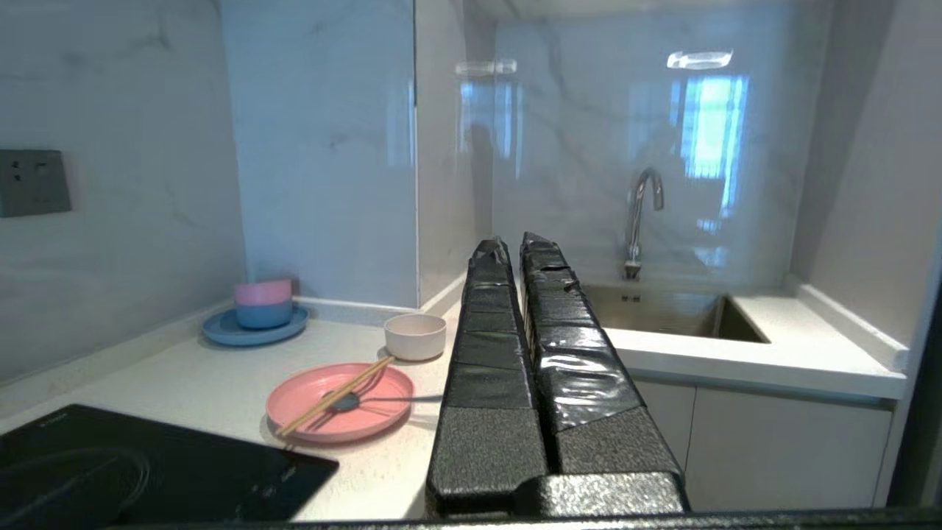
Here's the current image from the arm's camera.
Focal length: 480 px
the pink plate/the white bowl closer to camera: the pink plate
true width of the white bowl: 10.4cm
